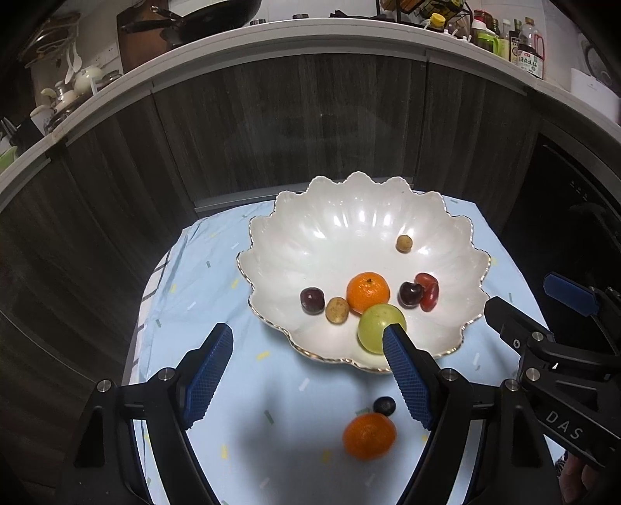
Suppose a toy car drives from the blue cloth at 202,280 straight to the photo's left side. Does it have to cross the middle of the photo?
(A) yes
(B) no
(B)
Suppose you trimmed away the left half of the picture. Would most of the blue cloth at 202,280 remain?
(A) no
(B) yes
(A)
